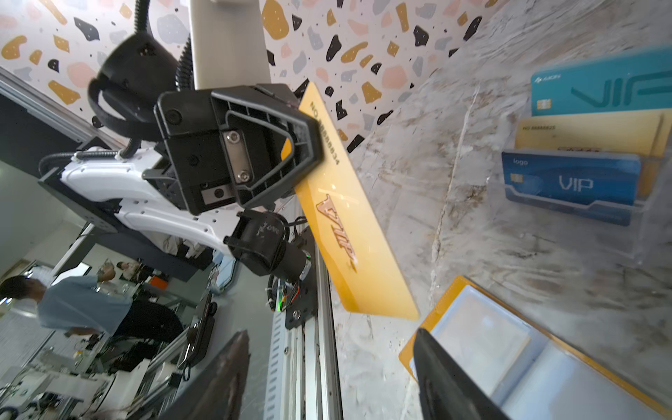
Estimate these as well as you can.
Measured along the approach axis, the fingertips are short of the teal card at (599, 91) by 0.144 meters.
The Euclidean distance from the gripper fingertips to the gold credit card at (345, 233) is 0.041 meters.
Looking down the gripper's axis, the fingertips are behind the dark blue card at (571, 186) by 0.116 meters.
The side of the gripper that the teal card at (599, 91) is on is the right.
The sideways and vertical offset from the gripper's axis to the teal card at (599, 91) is 0.218 meters to the right and 0.080 meters up.
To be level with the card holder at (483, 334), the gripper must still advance 0.070 meters.
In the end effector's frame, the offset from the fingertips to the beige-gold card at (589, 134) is 0.205 meters to the right, 0.052 meters up and 0.126 meters forward.
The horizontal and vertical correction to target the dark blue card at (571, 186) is 0.199 meters to the right and 0.015 meters up.
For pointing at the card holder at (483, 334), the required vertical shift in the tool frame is down.
